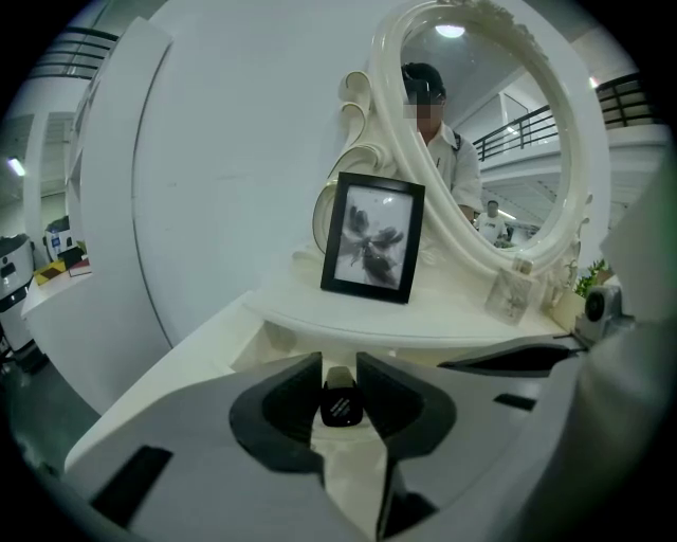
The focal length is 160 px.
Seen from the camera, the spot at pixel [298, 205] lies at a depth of 27.4cm.
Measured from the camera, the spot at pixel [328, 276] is 20.1cm away.
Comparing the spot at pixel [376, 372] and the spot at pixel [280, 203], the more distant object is the spot at pixel [280, 203].
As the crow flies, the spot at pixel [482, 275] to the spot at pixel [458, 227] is 10.5cm.
